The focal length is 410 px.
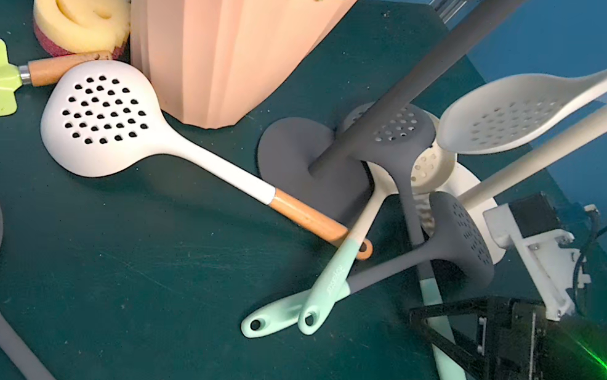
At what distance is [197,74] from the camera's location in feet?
1.115

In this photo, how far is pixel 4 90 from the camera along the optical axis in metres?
0.305

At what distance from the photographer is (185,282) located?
1.109 feet

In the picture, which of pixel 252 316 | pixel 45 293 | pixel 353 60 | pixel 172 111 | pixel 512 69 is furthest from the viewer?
pixel 512 69

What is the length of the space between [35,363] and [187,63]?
0.782 feet

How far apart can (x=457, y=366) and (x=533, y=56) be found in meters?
0.501

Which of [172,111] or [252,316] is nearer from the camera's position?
[252,316]

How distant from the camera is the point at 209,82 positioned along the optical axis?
1.139ft

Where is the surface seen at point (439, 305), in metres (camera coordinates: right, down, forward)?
(0.111, 0.095, 0.425)

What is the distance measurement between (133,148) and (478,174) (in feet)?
1.534

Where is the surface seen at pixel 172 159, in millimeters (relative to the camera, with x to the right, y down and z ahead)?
(-126, -25, 377)

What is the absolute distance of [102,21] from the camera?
35.5 centimetres

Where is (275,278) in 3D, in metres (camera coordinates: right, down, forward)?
(-0.030, 0.075, 0.388)

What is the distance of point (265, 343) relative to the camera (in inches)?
14.07

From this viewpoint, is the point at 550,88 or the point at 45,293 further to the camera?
the point at 550,88

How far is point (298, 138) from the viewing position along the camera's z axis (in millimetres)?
474

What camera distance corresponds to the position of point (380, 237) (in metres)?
0.482

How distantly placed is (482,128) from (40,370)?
16.76 inches

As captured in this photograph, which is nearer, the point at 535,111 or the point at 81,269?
the point at 81,269

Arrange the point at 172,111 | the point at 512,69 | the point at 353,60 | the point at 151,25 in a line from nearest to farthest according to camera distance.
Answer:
the point at 151,25
the point at 172,111
the point at 353,60
the point at 512,69

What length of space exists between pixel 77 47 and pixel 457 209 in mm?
414

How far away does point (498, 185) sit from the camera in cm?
53.5
